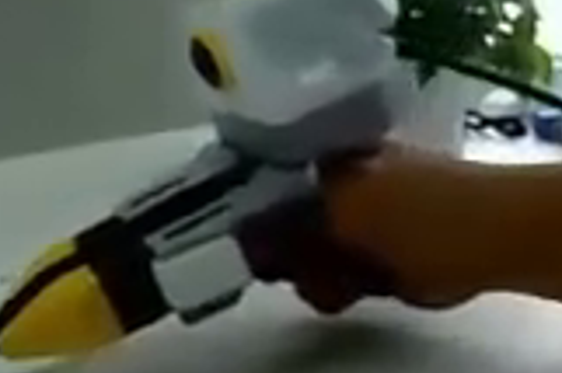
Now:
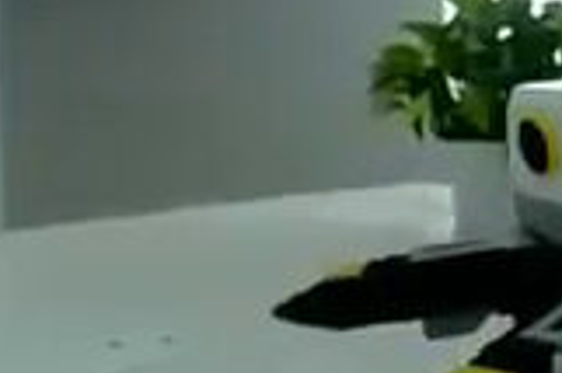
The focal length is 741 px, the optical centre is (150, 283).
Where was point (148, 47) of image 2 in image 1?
out of view
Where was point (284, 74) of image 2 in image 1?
[192, 7]
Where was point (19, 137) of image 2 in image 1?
out of view
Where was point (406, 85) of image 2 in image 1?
hidden
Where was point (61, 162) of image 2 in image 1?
out of view
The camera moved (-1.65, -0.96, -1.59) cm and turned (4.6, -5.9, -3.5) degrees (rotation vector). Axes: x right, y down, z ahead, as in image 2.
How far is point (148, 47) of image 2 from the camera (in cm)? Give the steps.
In image 1: out of view, so can't triangulate
Depth by eye ≈ 302.7 cm
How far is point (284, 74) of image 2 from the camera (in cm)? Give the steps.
In image 1: (192, 7)
Lens distortion: too large to triangulate
Depth by eye ≈ 261.7 cm
